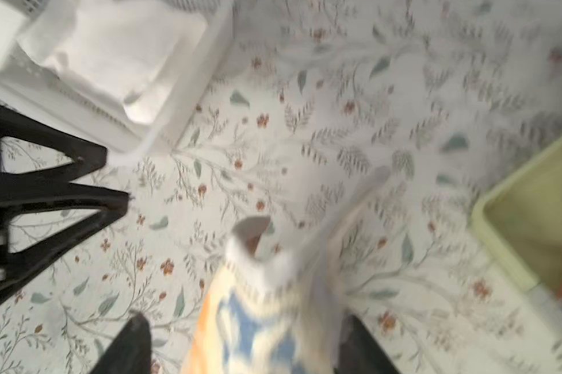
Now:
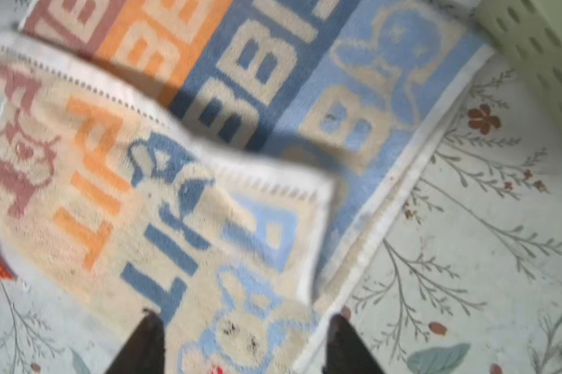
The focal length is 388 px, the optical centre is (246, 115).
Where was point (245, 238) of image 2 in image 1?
hidden
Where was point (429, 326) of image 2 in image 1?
out of view
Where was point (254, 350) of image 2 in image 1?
out of view
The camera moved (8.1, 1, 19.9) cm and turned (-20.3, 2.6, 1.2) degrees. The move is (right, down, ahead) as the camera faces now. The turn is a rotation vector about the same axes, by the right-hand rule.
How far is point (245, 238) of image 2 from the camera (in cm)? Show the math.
Same point in image 1: hidden, so can't triangulate
Depth by eye ≈ 22.6 cm
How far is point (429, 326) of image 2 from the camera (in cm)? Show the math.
Same point in image 1: out of view, so can't triangulate
Depth by eye ≈ 19.9 cm
